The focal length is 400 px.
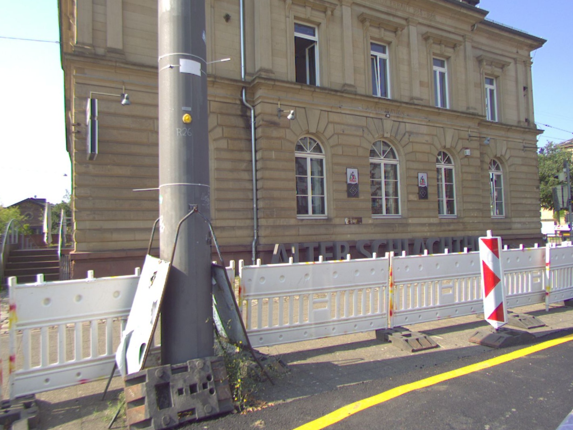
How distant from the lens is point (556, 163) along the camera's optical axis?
38.5 meters

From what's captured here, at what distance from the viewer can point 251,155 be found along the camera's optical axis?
1268 centimetres

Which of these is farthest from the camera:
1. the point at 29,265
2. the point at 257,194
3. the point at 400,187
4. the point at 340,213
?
the point at 400,187

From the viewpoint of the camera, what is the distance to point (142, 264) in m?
10.9

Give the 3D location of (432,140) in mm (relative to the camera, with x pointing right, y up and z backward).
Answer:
(5734, 2846, -16089)

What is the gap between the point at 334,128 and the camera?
45.1 ft

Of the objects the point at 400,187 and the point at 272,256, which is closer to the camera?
the point at 272,256

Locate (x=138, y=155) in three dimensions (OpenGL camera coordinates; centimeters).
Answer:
(-413, 160, -1089)

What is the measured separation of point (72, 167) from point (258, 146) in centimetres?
536

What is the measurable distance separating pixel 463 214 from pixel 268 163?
9230 mm

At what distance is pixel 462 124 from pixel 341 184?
6.82m

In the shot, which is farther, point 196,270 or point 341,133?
point 341,133

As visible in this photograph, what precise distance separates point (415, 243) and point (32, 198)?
70.0 metres

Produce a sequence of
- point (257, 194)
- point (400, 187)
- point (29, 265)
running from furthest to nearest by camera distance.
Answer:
point (400, 187)
point (257, 194)
point (29, 265)

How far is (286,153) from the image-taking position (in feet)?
41.8

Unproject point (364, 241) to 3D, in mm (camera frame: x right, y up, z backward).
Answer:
(2608, -833, -13498)

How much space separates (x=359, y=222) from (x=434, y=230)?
146 inches

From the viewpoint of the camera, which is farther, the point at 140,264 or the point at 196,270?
the point at 196,270

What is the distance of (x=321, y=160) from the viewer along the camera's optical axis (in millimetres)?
14425

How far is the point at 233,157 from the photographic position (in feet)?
40.6

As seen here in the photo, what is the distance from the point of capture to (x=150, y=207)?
36.3 feet

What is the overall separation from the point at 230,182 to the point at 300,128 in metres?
2.90

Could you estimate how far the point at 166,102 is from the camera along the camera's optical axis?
11.2ft
